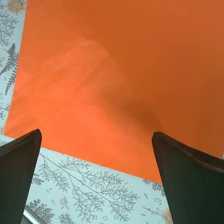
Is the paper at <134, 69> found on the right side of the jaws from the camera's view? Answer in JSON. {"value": true}
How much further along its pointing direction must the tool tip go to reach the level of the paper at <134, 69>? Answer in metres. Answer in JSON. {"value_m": 0.106}
